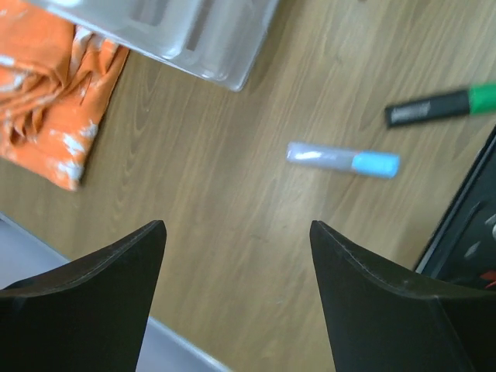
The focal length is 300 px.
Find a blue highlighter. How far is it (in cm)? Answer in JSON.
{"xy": [342, 159], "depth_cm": 32.8}
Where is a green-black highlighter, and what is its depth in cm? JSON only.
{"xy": [442, 105], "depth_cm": 28.3}
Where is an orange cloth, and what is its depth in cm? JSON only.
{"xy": [46, 101], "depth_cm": 42.8}
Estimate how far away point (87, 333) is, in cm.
7.8
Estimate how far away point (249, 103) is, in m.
0.37
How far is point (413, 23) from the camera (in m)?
0.29
